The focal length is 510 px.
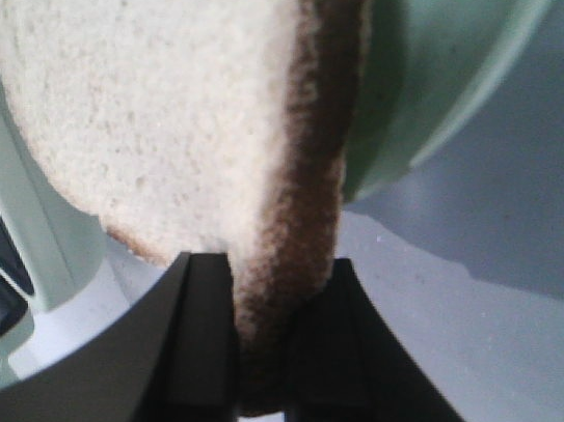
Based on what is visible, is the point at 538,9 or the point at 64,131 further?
the point at 64,131

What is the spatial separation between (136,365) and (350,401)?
3.1 cm

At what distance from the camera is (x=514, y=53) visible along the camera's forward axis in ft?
0.303

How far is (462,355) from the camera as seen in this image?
136mm

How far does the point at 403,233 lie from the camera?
13.0 cm

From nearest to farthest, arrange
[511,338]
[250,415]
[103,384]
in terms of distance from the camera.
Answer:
[103,384] → [250,415] → [511,338]

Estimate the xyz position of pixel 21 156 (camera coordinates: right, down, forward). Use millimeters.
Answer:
(-101, -21, 195)

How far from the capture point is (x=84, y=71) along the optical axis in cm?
14.3

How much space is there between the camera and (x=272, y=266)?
0.090m

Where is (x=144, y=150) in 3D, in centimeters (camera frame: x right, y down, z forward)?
(-3.7, -1.6, 13.8)

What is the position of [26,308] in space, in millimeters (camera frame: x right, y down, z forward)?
(-127, 48, 257)

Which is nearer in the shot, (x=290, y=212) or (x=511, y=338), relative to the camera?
(x=290, y=212)

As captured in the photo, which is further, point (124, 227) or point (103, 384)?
point (124, 227)

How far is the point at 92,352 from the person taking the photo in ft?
0.266

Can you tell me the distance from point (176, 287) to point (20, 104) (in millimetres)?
111

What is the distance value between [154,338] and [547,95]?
8.0 cm

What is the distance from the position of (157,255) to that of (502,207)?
0.094 metres

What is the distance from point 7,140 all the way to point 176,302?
13.4 centimetres

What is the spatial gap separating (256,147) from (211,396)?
3.9 centimetres

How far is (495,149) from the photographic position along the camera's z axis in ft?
0.340

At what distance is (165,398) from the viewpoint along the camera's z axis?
0.253 feet

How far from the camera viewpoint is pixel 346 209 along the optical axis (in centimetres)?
14.0

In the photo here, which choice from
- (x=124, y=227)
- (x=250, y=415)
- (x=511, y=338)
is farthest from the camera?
(x=124, y=227)
